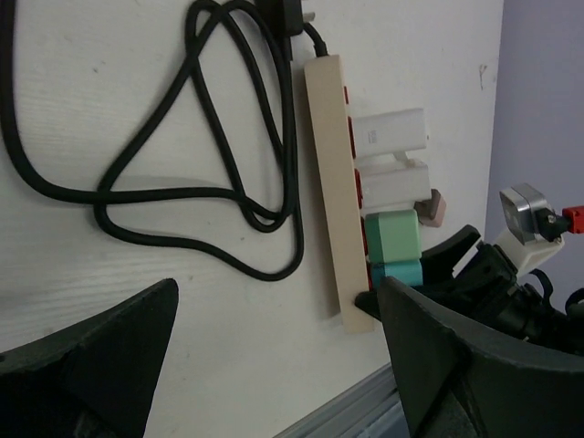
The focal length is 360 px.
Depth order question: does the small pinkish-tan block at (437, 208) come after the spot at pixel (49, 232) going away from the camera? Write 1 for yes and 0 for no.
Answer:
1
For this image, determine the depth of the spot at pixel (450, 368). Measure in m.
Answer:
0.083 m
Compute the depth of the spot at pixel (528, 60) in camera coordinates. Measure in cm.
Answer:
69.9 cm
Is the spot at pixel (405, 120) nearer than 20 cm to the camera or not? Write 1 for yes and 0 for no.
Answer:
0
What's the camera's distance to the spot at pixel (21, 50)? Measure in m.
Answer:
0.169 m
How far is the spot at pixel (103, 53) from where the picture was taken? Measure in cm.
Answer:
19.4 cm
